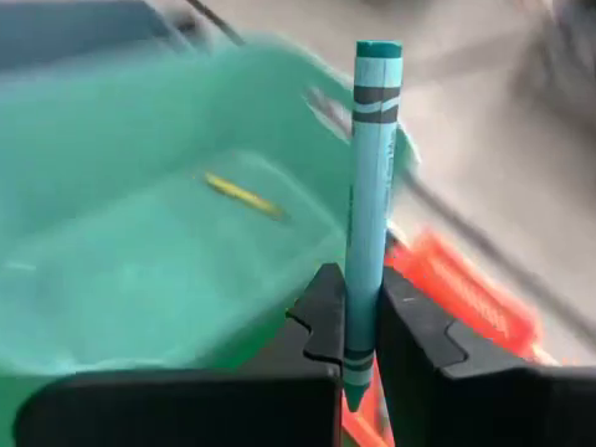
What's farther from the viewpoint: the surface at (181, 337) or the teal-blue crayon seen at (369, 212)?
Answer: the surface at (181, 337)
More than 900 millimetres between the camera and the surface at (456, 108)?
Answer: yep
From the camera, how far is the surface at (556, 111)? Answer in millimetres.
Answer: 2449 millimetres
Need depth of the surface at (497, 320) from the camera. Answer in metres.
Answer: 0.298 metres
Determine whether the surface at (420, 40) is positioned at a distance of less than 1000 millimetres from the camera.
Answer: nope
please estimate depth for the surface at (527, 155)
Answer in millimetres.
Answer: 2073 millimetres
